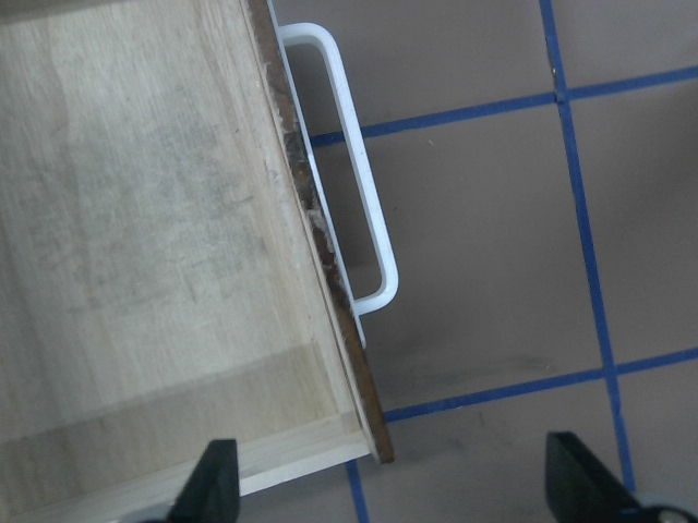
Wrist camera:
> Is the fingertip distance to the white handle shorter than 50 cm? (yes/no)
yes
